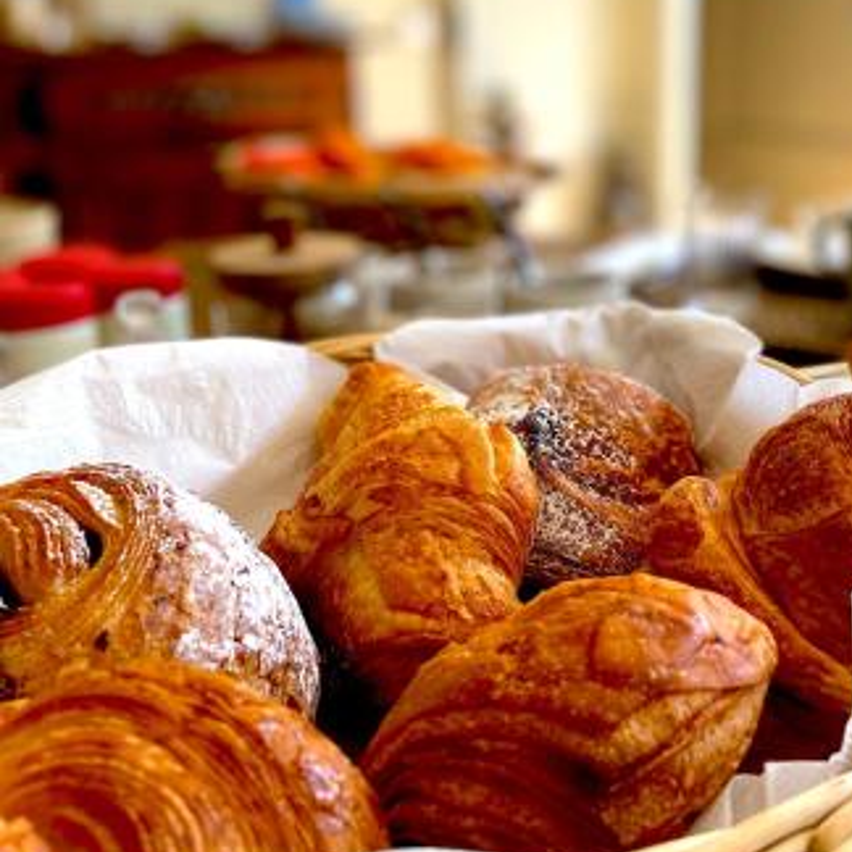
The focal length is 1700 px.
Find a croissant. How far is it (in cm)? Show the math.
Position in the image: (574, 721)
Opposite edges: (379, 795), (774, 648)
Apparent size = sqrt((774 - 379)^2 + (795 - 648)^2) = 421 px
Real size ≈ 10.5 cm
Distance = focal length * real size / apparent size = 1700 * 10.5 / 421 = 42.4 cm
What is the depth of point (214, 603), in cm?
44.5
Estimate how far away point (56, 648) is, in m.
0.44
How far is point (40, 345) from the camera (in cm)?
61.3
